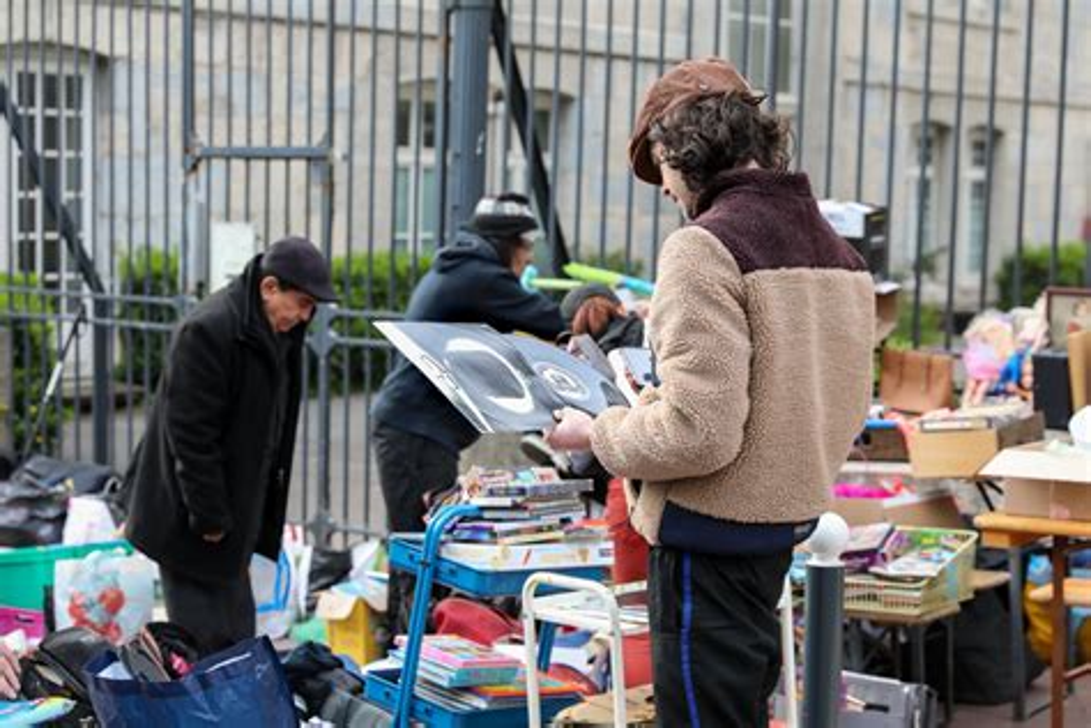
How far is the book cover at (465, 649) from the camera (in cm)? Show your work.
Edge pixels: (396, 645), (519, 658)
Real span ≈ 33.3 cm
Span in the image = √((519 - 396)² + (658 - 645)²) = 124 px
Focal length ≈ 1870 px
Depth = focal length · real span / span in the image = 1870 · 33.3 / 124 = 502.2 cm
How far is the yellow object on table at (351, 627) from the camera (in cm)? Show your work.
Edge pixels: (360, 596), (360, 666)
Real span ≈ 26.1 cm
Span in the image = 666 - 596 = 70 px
Depth = focal length · real span / span in the image = 1870 · 26.1 / 70 = 697.2 cm
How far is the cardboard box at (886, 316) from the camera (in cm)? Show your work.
Edge pixels: (882, 281), (882, 342)
Real span ≈ 22.0 cm
Span in the image = 342 - 281 = 61 px
Depth = focal length · real span / span in the image = 1870 · 22.0 / 61 = 674.4 cm
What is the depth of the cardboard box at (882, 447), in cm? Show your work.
Edge pixels: (849, 456), (908, 456)
Real span ≈ 20.7 cm
Span in the image = 908 - 849 = 59 px
Depth = focal length · real span / span in the image = 1870 · 20.7 / 59 = 656.1 cm
